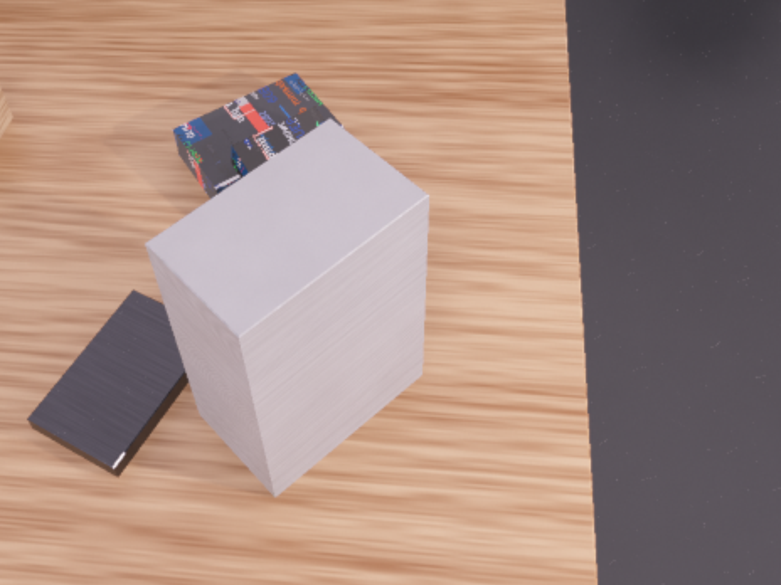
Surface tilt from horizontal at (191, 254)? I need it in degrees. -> 0 degrees.
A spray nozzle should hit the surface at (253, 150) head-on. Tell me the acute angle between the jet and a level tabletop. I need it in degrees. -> 74 degrees.
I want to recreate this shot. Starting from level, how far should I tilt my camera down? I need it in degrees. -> 56 degrees.
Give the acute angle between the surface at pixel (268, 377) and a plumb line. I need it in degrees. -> 0 degrees.
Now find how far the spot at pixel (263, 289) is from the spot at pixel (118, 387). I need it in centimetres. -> 22.3 cm.
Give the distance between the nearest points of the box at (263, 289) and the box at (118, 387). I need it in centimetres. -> 2.1 cm.
